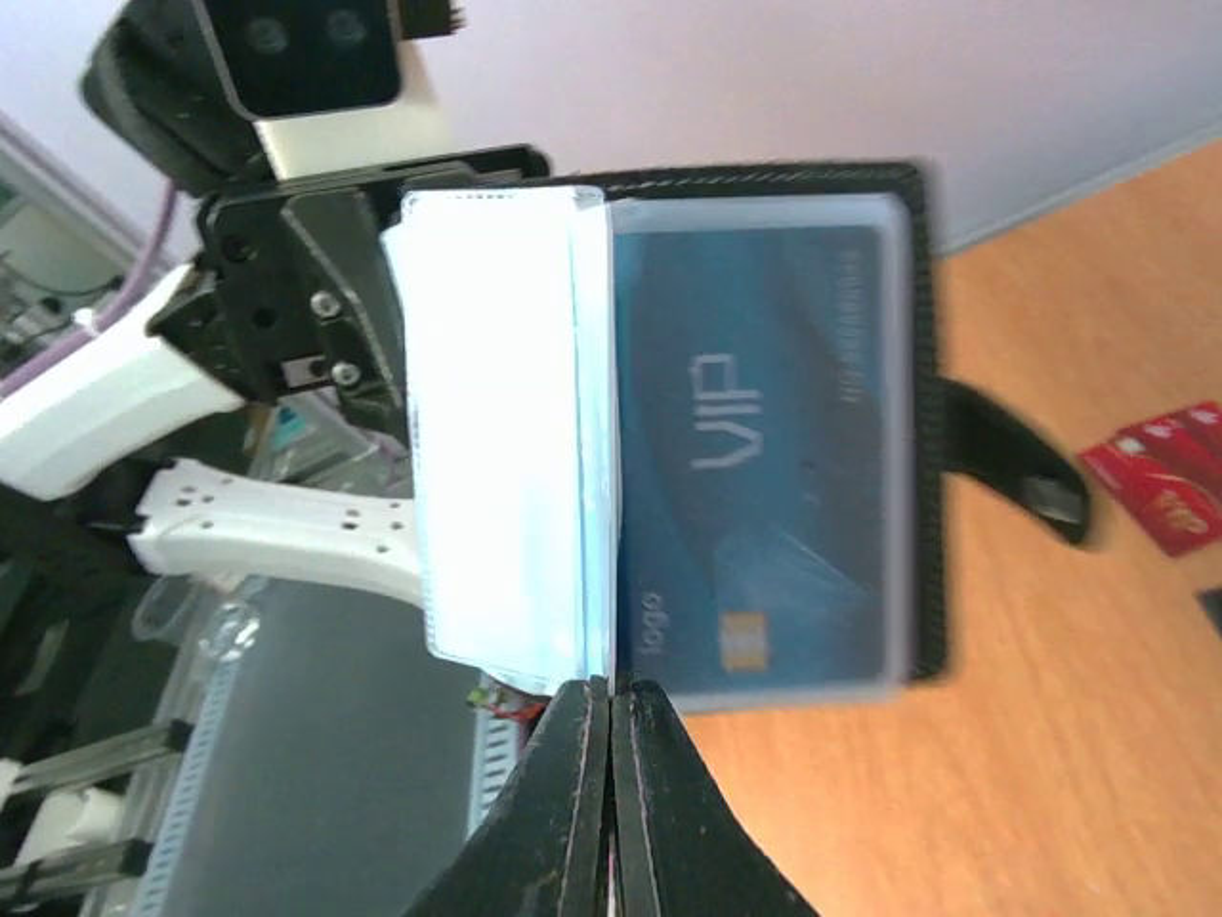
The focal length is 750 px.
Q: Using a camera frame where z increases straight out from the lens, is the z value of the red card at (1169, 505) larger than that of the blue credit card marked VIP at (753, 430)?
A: yes
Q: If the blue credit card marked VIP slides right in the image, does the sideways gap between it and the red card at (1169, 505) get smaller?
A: yes
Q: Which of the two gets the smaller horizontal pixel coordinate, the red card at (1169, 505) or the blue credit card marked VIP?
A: the blue credit card marked VIP
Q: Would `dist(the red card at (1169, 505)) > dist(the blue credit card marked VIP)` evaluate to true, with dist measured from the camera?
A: yes
